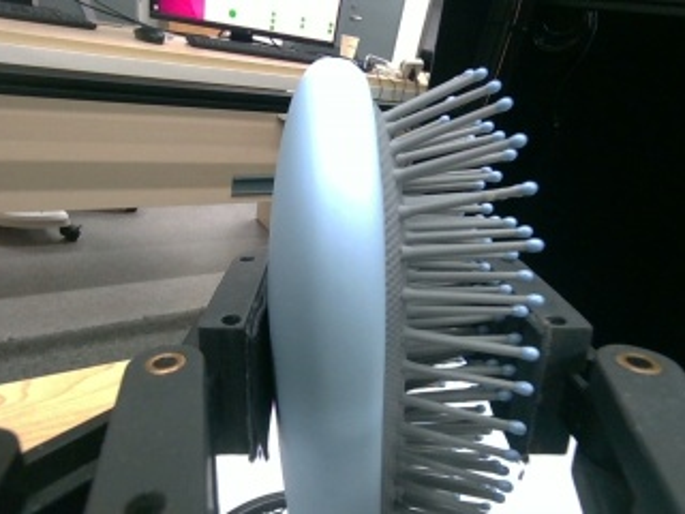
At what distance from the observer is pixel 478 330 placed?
8.8cm

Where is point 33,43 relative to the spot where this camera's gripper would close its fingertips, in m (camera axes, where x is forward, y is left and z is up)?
(0.820, 0.648, 0.450)

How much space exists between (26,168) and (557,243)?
1399mm

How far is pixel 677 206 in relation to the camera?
106.1 cm

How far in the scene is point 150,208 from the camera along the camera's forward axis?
1.98 meters

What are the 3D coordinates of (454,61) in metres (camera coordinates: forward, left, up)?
(1.223, -0.293, 0.513)

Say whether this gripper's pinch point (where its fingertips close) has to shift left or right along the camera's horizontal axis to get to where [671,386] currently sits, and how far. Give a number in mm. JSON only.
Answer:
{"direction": "right", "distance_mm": 40}

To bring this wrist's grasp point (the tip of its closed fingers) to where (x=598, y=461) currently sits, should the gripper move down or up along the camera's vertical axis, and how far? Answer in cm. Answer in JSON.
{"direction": "down", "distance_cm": 2.3}

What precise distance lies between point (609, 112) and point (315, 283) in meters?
1.33

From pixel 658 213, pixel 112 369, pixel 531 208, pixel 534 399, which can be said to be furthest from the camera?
pixel 531 208

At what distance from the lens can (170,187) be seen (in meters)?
1.28

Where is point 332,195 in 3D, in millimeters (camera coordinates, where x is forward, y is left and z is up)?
(69, 1, 9)

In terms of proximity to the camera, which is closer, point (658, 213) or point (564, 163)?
point (658, 213)

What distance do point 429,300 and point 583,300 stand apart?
1.37 m

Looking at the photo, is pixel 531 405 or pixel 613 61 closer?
pixel 531 405

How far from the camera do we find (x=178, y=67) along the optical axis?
1.09 m

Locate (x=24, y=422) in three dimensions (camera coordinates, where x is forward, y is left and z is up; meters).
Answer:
(0.299, 0.211, -0.110)

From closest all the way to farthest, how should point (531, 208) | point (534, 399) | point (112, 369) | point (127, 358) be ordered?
point (534, 399), point (112, 369), point (127, 358), point (531, 208)

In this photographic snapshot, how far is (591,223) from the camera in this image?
1.25 m

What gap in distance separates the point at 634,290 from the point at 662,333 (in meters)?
0.12

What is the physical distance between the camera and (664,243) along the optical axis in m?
1.10

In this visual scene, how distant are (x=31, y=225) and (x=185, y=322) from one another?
2.249 ft

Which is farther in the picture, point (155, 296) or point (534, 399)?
point (155, 296)

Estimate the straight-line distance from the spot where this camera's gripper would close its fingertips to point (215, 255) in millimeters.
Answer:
1696

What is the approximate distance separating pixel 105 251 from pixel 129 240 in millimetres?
115

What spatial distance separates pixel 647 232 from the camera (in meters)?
1.13

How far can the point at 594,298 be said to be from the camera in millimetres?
1261
